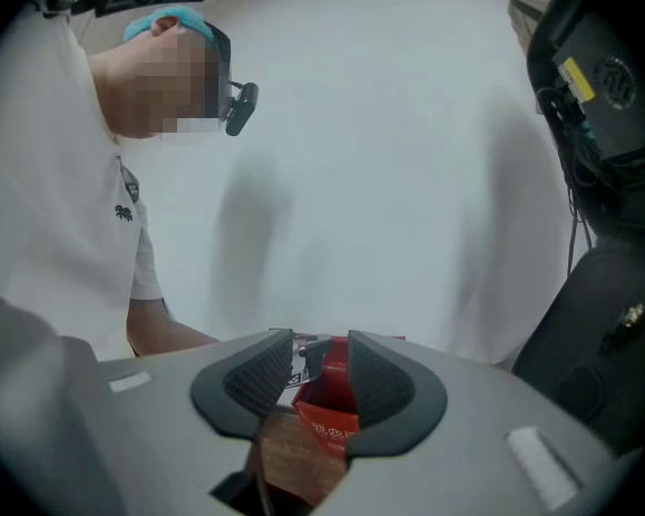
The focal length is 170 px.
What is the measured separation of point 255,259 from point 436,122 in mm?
702

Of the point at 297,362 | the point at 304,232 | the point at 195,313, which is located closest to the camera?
the point at 297,362

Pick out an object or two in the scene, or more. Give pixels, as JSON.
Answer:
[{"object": "box", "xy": [336, 407]}]

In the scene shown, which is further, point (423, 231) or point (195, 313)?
point (195, 313)

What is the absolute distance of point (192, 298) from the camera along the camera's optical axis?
2.208 ft

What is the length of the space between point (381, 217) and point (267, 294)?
1.487 feet

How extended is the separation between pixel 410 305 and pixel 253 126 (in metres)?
0.755

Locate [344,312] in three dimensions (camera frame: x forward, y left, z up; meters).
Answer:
(0.536, -0.073, -0.179)

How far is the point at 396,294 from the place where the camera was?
0.482 metres

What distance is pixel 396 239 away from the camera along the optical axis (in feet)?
1.461

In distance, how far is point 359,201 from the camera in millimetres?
446

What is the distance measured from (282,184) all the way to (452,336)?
2.456 ft

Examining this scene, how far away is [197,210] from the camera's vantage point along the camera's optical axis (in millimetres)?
553

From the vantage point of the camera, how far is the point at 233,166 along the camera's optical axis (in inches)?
18.95

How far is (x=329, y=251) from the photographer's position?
498 mm

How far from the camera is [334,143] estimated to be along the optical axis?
16.36 inches

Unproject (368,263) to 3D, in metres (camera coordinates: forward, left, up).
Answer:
(0.481, -0.133, -0.016)

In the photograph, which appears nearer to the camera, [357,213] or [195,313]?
[357,213]
